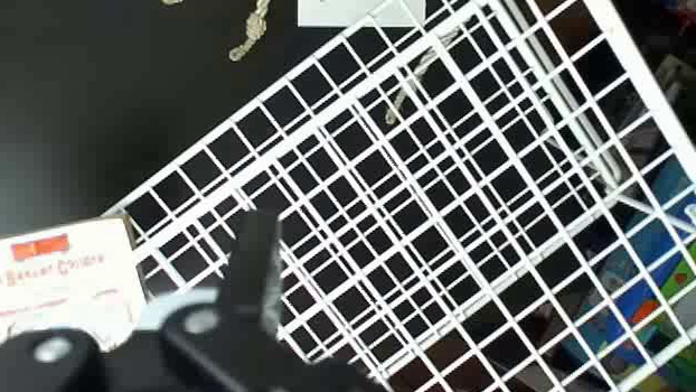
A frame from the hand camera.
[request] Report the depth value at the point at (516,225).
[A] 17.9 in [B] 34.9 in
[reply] [B]
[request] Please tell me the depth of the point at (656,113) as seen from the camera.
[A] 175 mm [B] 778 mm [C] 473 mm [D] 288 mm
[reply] [C]
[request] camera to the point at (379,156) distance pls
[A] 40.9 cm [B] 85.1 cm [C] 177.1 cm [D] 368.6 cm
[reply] [B]
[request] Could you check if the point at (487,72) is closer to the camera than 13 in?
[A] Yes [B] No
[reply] [B]
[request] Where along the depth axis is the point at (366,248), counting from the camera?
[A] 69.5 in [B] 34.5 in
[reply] [B]
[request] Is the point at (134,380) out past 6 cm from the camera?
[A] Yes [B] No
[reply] [A]
